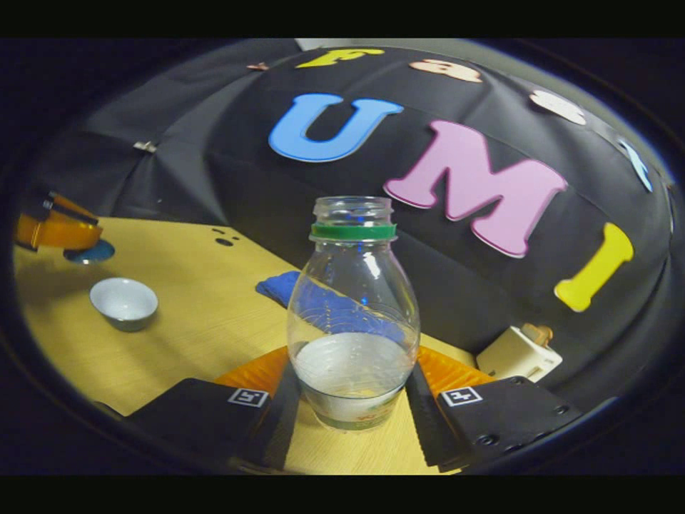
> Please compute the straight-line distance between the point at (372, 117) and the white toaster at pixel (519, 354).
Approx. 72.9 centimetres
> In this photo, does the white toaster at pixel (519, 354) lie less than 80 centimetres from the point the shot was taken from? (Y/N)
Y
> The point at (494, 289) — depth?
Approx. 46.5 centimetres
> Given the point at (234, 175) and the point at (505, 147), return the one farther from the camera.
The point at (234, 175)
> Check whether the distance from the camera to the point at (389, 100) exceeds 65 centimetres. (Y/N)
N
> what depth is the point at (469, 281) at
Approx. 48.7 centimetres
